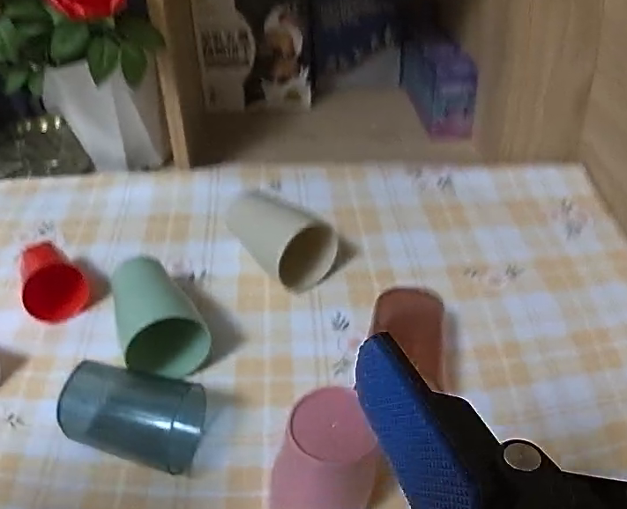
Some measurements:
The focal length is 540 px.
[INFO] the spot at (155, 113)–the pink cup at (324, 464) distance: 50.2 cm
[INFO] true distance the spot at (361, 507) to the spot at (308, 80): 64.1 cm
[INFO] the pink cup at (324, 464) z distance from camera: 27.6 cm
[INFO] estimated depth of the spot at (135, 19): 50.5 cm
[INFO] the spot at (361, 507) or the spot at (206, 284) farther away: The spot at (206, 284)
